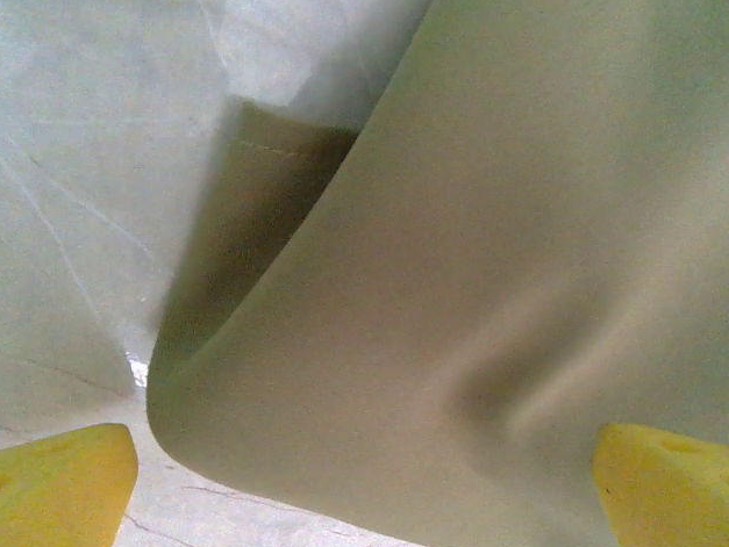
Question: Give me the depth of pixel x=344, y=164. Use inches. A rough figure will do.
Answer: 4 inches

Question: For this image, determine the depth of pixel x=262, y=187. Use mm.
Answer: 92 millimeters

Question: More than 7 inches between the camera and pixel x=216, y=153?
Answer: No

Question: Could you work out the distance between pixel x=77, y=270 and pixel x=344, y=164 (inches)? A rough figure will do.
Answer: 2 inches

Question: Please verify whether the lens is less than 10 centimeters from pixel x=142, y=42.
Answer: Yes

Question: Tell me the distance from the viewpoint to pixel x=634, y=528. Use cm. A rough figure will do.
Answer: 8 centimeters

